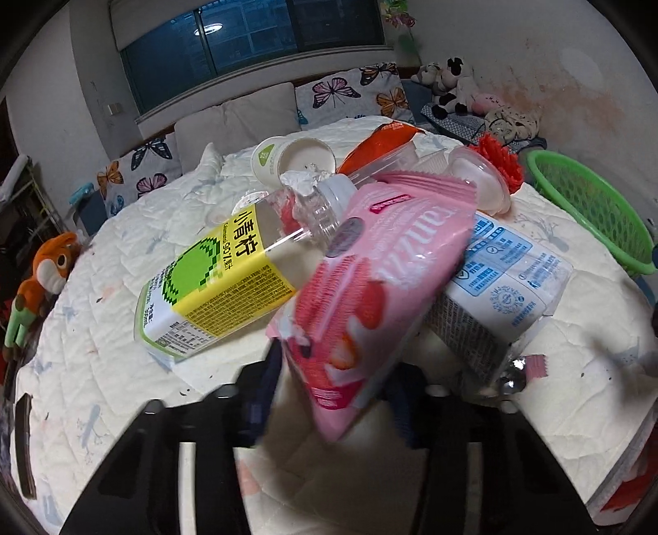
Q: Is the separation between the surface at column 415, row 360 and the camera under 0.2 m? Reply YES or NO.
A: YES
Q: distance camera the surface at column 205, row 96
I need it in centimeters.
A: 130.8
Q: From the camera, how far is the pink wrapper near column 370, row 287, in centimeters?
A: 8.5
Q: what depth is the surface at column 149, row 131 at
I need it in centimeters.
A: 132.5
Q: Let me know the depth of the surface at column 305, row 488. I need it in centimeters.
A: 8.9
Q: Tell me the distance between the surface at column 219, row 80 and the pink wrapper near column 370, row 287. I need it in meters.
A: 2.009
